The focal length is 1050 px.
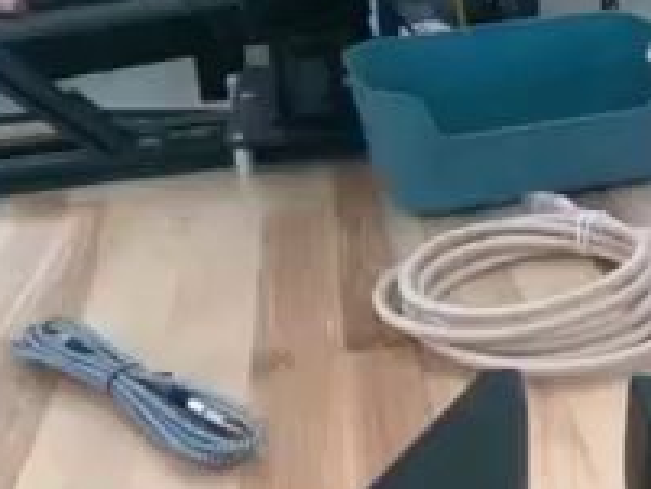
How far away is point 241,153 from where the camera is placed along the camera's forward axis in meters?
0.724

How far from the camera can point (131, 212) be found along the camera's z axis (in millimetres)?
686

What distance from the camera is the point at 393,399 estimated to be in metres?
0.437

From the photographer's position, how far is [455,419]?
9.2 cm

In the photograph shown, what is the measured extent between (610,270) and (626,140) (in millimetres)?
111

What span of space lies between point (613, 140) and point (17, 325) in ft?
1.110

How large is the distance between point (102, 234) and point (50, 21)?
414mm

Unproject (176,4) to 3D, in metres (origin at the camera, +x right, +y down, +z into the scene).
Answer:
(-0.135, -0.225, 1.018)

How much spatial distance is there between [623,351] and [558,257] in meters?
0.108

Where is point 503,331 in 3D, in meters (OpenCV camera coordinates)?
(0.080, 0.039, 0.461)

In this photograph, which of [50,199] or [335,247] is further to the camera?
[50,199]

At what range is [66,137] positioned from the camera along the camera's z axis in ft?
2.465

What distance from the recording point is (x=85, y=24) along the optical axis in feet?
3.281

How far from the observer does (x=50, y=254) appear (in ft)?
2.102

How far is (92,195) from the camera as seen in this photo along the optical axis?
0.729m

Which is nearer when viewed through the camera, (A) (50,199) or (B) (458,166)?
(B) (458,166)

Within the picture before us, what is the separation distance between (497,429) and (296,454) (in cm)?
33.0

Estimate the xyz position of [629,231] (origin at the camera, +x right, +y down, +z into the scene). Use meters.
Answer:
(0.156, -0.007, 0.522)

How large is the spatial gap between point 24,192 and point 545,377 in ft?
1.437

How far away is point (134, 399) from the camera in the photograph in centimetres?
44.6
